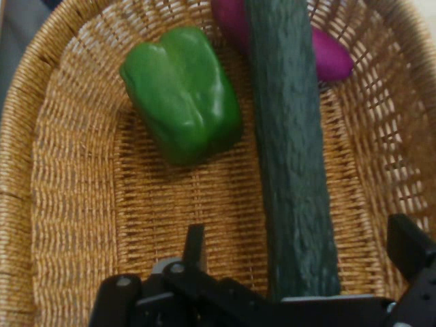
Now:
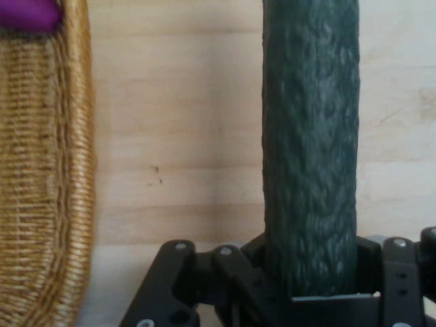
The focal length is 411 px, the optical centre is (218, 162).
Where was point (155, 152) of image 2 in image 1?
out of view
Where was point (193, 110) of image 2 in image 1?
out of view
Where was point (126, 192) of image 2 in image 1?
out of view
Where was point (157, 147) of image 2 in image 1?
out of view
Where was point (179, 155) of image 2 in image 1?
out of view
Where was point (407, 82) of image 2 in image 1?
out of view
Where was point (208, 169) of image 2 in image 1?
out of view
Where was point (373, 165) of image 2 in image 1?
out of view
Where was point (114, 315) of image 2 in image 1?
out of view
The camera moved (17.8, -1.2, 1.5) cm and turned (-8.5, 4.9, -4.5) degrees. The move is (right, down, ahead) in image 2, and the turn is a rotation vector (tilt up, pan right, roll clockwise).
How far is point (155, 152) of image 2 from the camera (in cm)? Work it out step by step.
Match in image 1: out of view, so can't triangulate
Estimated depth ≈ 27.0 cm
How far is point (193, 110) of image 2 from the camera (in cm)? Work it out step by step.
Match in image 1: out of view, so can't triangulate
Estimated depth ≈ 27.3 cm
